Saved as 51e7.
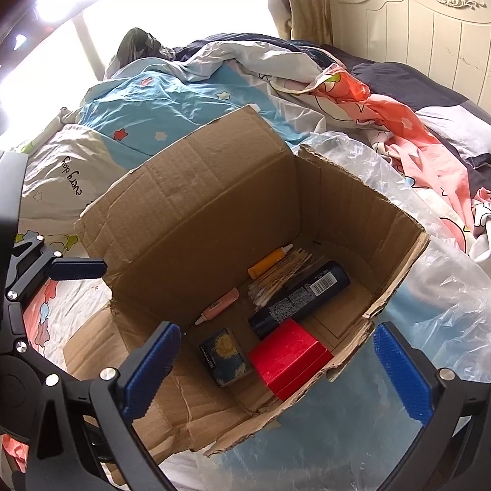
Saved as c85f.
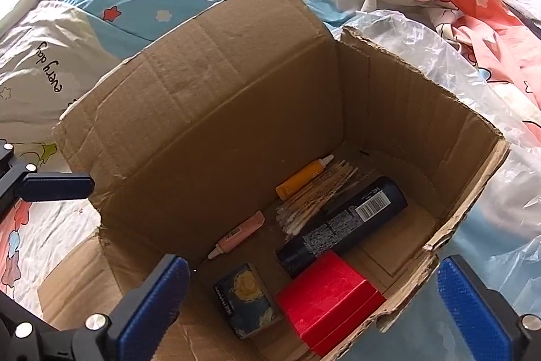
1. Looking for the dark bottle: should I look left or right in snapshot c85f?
Right
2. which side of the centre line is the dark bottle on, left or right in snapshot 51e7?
Right
